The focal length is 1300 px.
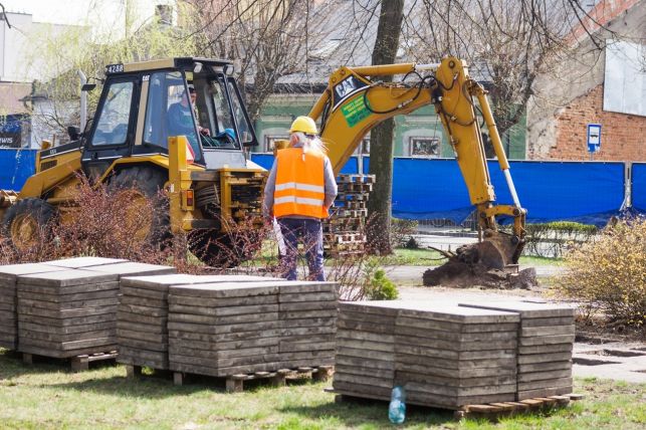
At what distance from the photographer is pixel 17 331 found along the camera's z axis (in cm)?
1079

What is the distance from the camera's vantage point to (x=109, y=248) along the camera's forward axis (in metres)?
13.5

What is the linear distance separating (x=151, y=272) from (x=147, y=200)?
17.5 ft

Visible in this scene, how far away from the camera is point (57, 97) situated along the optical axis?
4147cm

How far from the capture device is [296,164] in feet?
42.9

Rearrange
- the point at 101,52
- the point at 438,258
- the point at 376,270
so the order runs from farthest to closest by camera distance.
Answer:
the point at 101,52
the point at 438,258
the point at 376,270

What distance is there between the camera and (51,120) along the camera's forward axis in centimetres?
4306

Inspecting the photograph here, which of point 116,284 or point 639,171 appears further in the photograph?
point 639,171

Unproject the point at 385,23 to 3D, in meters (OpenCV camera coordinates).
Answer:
(1.16, -3.55, 24.05)

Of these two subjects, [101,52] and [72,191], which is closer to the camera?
[72,191]

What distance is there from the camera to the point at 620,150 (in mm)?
44000

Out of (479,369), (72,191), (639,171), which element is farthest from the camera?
(639,171)

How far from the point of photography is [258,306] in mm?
9422

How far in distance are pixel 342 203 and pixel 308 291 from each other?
487 inches

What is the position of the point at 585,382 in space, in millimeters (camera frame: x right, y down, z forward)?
(2053, 1310, 10141)

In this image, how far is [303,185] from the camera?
43.0 ft

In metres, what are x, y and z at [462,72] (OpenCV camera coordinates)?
(2.10, -2.14, 19.47)

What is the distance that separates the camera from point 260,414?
27.9ft

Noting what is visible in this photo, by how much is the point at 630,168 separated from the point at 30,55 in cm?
2203

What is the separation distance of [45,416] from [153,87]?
382 inches

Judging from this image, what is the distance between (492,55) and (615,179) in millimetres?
5573

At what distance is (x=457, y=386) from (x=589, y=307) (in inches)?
230

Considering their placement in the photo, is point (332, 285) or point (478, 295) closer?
point (332, 285)
